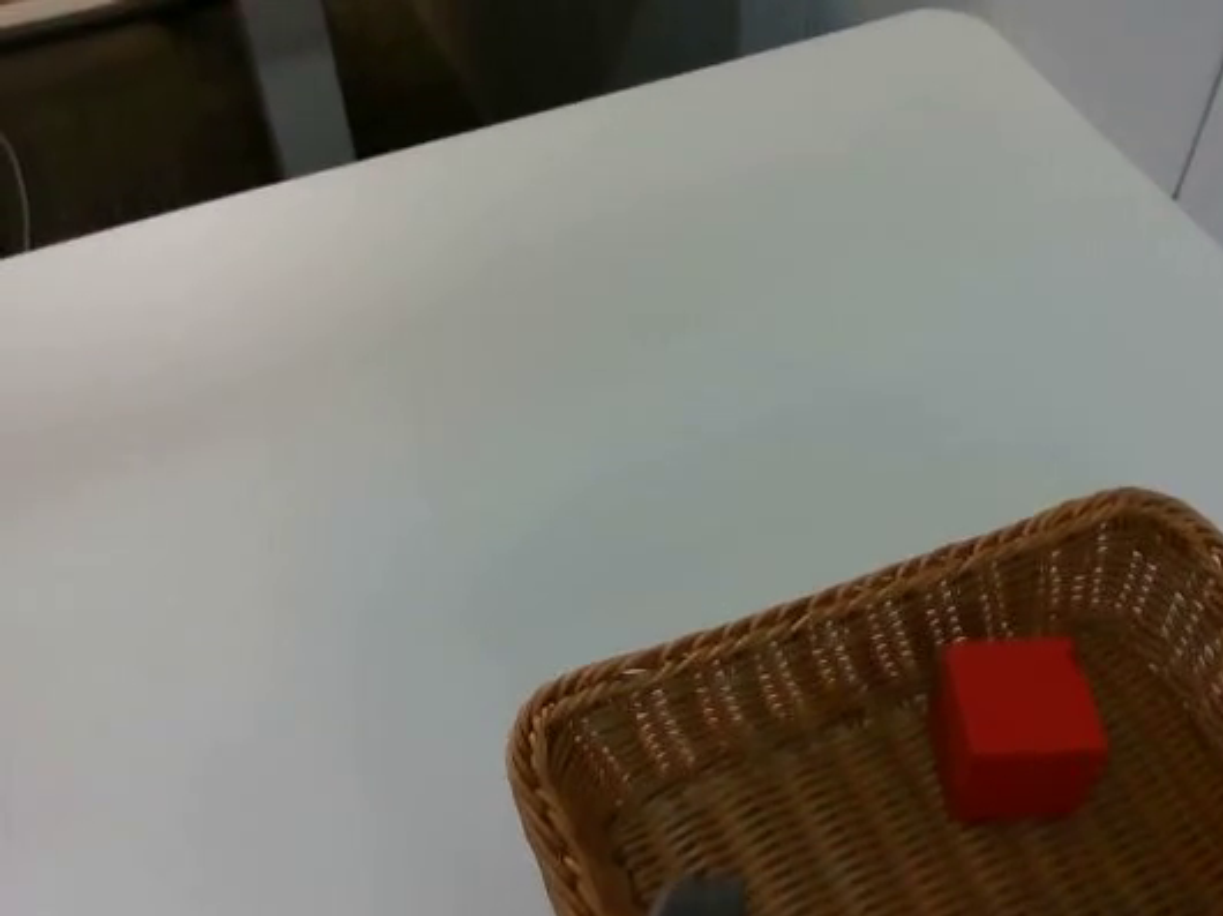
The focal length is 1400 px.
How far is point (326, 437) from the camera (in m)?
0.641
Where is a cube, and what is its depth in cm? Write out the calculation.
Pixel: (1016, 727)
Opposite edges: (1016, 640), (1022, 817)
Size in pixels = sqrt((1022 - 1016)**2 + (817 - 640)**2) = 177 px
Physical size ~ 6.7 cm
Depth = focal length * physical size / size in pixels = 1400 * 6.7 / 177 = 53.0 cm
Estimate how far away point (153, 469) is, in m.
0.625
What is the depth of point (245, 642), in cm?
57.6
